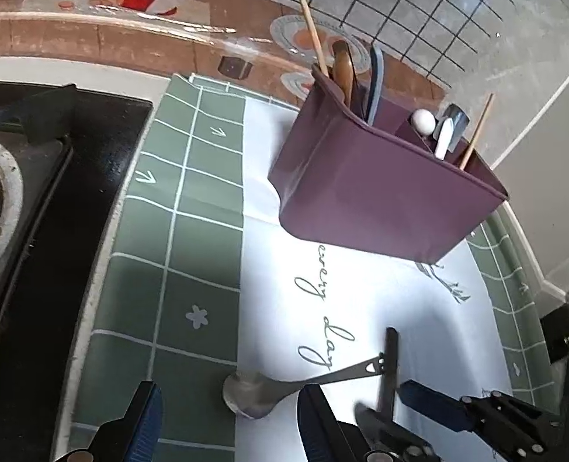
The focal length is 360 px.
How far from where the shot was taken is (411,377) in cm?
24.0

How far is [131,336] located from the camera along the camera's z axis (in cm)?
16.5

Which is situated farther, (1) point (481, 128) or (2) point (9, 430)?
(1) point (481, 128)

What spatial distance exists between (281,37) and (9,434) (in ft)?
1.337

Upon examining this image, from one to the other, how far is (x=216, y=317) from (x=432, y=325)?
19.2cm

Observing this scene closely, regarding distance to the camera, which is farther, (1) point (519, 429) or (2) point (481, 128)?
(2) point (481, 128)

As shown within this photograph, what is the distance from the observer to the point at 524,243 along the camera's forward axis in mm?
399

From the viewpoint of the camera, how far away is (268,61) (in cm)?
36.4

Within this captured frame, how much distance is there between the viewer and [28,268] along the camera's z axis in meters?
0.161

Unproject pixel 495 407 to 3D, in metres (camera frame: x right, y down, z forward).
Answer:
(0.141, 0.102, 0.180)

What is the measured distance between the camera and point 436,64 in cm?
37.4

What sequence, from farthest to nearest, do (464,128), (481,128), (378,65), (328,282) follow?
(481,128)
(464,128)
(328,282)
(378,65)

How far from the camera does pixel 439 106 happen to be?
16.45 inches

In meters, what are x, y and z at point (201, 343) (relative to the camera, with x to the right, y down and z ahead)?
(-0.045, 0.061, 0.185)

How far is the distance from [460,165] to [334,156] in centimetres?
17.6

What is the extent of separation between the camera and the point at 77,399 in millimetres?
132

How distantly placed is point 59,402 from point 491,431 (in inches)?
9.31

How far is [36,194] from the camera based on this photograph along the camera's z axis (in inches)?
7.26

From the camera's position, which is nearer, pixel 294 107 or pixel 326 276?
pixel 326 276

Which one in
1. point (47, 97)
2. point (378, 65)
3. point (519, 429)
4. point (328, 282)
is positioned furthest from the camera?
point (328, 282)

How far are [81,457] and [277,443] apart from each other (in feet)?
0.429

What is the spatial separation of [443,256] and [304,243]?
0.157 m

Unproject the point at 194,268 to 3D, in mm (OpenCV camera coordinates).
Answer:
(-54, 23, 213)
